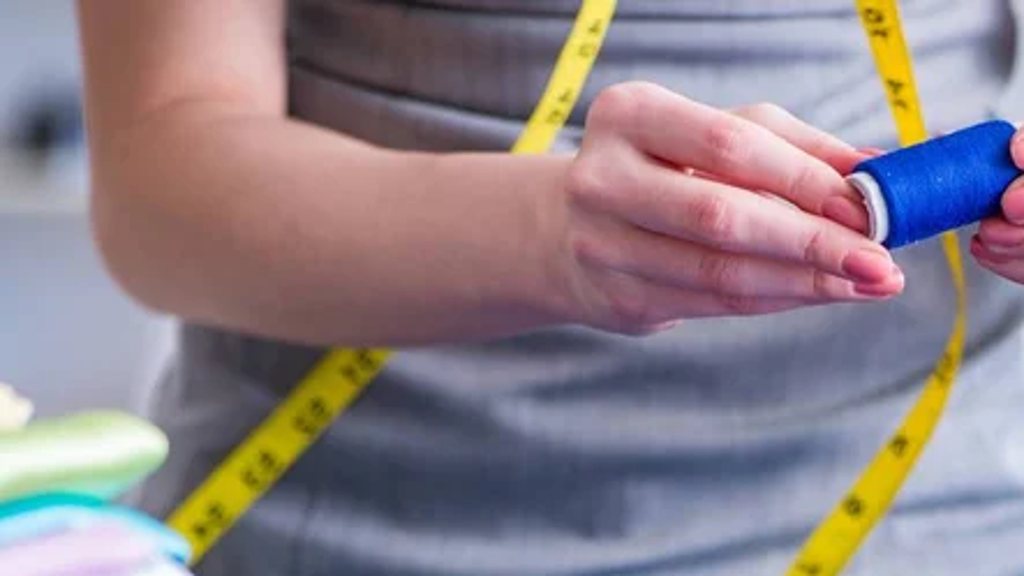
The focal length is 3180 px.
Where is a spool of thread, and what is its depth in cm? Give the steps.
Position in the image: (937, 183)
Edge pixels: (867, 213), (1008, 153)
Size in pixels = sqrt((1008 - 867)**2 + (213 - 153)**2) = 153 px
Actual size ~ 5.6 cm
Distance from the camera = focal length * actual size / size in pixels = 3180 * 5.6 / 153 = 116.4 cm
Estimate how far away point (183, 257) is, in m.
1.414
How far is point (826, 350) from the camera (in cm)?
146.0
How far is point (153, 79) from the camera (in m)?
1.449
